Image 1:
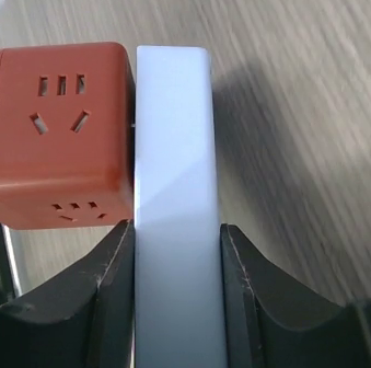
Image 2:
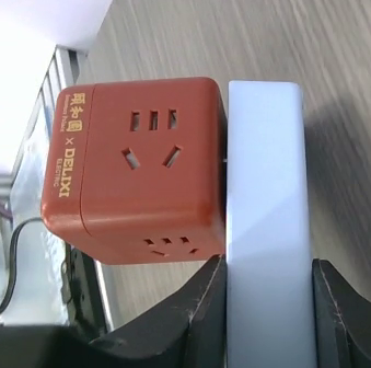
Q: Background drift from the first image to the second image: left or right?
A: right
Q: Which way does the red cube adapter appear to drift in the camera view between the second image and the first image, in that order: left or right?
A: left
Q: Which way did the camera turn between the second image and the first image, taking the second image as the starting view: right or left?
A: right
